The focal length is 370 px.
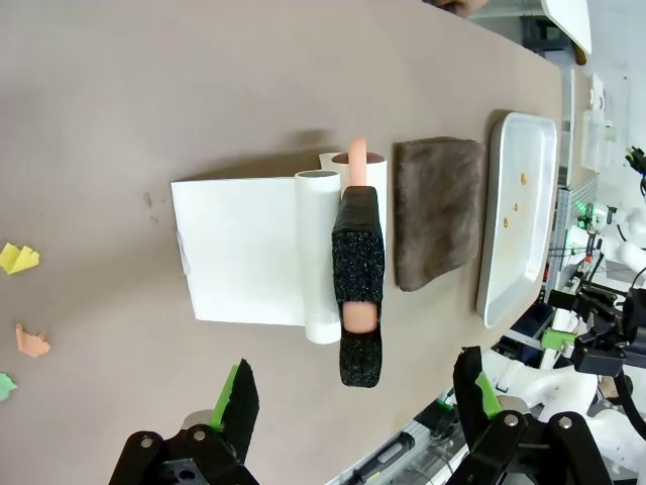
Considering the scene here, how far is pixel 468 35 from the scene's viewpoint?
39.8 centimetres

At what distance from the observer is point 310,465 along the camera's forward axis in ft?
1.337

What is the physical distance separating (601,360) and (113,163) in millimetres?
472

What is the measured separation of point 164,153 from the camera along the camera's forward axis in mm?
217

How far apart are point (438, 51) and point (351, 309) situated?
35.0 cm

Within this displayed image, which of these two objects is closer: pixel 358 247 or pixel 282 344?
pixel 358 247

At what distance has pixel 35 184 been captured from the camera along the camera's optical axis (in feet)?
0.550

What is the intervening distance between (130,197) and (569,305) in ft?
1.615

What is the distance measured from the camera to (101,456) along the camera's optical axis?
22.8cm

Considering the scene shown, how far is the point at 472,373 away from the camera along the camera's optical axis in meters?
0.110

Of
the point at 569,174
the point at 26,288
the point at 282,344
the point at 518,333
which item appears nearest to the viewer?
the point at 26,288

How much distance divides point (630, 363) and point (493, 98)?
40.1cm

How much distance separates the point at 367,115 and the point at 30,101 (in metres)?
0.274

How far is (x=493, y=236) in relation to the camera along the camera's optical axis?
50.8cm

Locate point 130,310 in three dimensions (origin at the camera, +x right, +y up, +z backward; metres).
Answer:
(-0.133, -0.044, -0.227)

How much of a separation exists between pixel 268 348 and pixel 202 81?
0.739 feet

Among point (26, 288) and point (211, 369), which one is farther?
point (211, 369)

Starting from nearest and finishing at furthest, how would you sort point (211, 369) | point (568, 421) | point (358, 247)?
point (568, 421) < point (358, 247) < point (211, 369)

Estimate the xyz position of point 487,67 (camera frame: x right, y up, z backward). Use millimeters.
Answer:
(231, 255, -441)

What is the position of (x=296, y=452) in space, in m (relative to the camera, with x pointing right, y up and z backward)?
(-0.032, -0.239, -0.382)

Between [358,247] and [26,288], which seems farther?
[26,288]

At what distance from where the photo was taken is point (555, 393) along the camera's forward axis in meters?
0.714

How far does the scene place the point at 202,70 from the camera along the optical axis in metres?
0.218
